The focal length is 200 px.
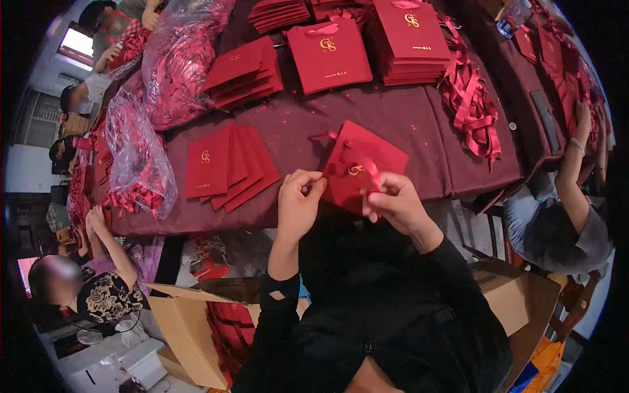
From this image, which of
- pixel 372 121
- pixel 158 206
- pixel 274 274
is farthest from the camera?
pixel 158 206

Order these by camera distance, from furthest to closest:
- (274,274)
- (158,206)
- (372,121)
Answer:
(158,206) → (372,121) → (274,274)

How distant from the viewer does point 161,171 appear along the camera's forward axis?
34.7 cm

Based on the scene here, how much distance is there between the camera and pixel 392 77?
1.097ft

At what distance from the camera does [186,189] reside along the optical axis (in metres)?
0.414

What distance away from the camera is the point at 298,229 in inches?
11.55

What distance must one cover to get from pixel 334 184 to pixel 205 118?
1.214 ft

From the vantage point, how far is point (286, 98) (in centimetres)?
38.8

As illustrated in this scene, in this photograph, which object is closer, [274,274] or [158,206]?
[274,274]

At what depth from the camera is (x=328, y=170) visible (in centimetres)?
32.6

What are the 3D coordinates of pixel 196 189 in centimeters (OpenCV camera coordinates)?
(-26.9, -1.7, 40.3)

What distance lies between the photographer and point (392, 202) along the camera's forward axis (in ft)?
0.821

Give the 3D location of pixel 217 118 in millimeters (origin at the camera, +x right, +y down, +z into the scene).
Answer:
(-234, -190, 419)

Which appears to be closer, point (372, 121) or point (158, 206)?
point (372, 121)

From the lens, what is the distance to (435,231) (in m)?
0.275

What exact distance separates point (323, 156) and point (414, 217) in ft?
0.660

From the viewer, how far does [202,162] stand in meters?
0.402

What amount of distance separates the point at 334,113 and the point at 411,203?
8.99 inches

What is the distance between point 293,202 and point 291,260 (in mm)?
103

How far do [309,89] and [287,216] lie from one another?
0.828ft

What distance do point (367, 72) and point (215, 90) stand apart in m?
0.324

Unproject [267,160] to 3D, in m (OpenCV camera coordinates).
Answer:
(-0.093, -0.072, 0.386)
